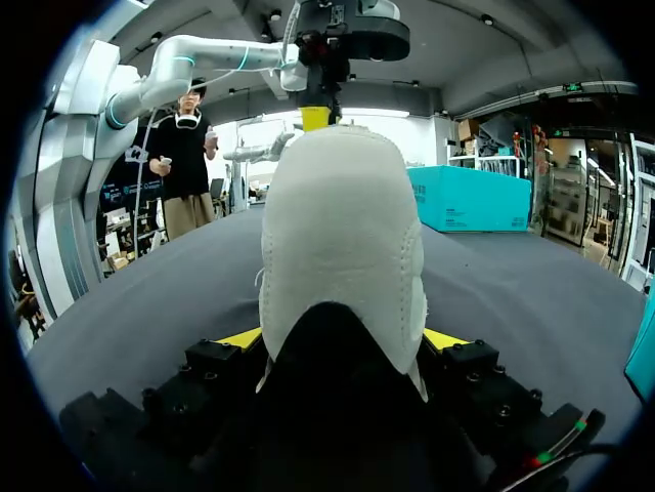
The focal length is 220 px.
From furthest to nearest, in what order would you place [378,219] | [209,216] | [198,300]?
[209,216]
[198,300]
[378,219]

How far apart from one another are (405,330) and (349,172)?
60 mm

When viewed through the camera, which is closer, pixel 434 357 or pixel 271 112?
pixel 434 357

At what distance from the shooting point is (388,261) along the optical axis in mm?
71

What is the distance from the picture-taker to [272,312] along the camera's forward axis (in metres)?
0.075

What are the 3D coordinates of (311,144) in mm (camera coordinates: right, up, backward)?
(-12, 42, -75)

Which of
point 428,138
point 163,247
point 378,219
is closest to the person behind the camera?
point 378,219

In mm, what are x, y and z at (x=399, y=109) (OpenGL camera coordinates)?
(1280, 3257, -4008)

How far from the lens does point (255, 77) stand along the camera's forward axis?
3165 mm

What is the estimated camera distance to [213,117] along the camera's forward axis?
3729mm

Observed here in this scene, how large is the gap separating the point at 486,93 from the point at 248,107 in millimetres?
5052

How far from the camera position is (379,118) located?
4.174 meters

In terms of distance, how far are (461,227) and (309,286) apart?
1.439 feet

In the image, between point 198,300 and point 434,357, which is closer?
point 434,357

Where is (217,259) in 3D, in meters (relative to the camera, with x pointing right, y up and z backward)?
(-0.199, -0.012, -0.299)

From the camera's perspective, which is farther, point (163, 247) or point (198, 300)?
point (163, 247)

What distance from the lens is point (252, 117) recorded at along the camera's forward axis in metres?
3.914

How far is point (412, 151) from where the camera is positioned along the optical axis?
441.7 cm

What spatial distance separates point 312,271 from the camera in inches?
2.76

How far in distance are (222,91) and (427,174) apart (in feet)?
18.098

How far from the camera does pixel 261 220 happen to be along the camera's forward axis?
0.606m

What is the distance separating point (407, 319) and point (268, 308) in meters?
0.052

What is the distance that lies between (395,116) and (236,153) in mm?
4041
